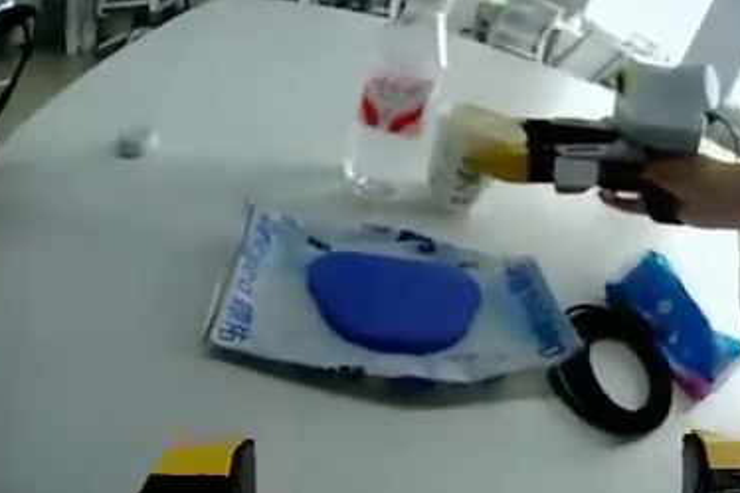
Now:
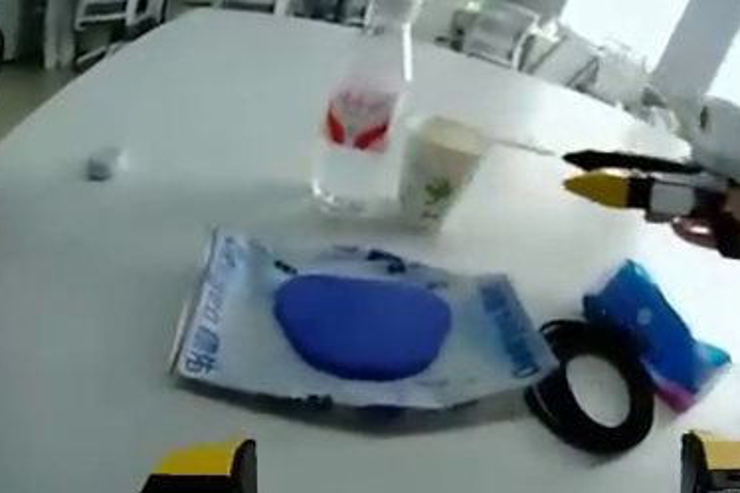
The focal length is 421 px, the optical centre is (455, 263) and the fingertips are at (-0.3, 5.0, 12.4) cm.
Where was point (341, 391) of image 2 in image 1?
[372, 362]
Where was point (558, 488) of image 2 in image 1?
[579, 468]
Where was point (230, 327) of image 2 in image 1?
[263, 299]
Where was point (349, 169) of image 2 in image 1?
[382, 152]
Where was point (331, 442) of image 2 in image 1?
[360, 413]
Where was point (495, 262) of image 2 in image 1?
[522, 246]
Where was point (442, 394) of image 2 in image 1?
[471, 369]
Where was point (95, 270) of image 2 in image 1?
[127, 243]
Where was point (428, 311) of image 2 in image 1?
[458, 290]
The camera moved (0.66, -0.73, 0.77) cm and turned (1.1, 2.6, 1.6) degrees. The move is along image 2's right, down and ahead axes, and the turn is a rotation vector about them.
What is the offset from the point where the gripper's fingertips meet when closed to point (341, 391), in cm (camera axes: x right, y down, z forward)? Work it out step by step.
Match in image 1: (372, 362)
Lens distortion: too large to triangulate
Depth by eye ≈ 19.8 cm
Right of the camera ≈ -5.7 cm
Down from the camera ≈ 6.3 cm
Offset = (right, down, depth) − fingertips = (-5.7, 6.3, 19.8) − (-0.3, 5.0, 12.4) = (-5.4, 1.3, 7.4) cm
Between the fingers? no
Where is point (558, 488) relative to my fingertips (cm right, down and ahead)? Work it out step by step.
Match in image 1: (579, 468)
Lens distortion: too large to triangulate
Depth by eye ≈ 20.7 cm
Right of the camera ≈ 5.8 cm
Down from the camera ≈ 12.6 cm
Offset = (right, down, depth) − fingertips = (5.8, 12.6, 20.7) − (-0.3, 5.0, 12.4) = (6.1, 7.6, 8.3) cm
Between the fingers? no
